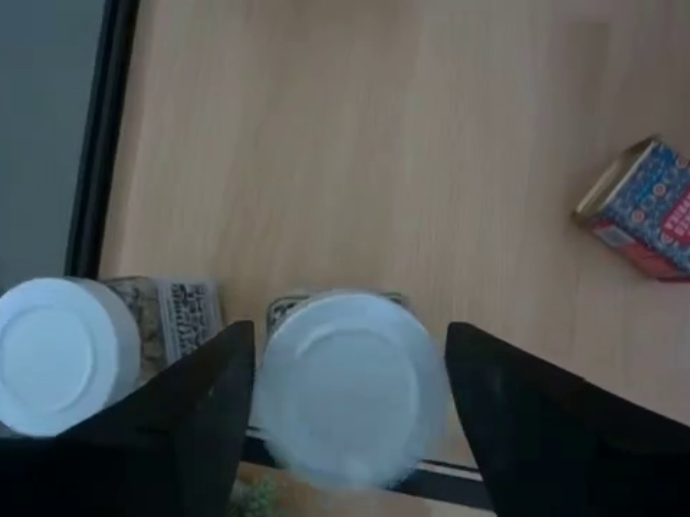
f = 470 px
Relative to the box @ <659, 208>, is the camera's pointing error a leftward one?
Yes.
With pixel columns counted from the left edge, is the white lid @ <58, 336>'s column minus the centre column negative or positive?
Negative.
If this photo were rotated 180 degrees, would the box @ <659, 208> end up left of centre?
Yes.
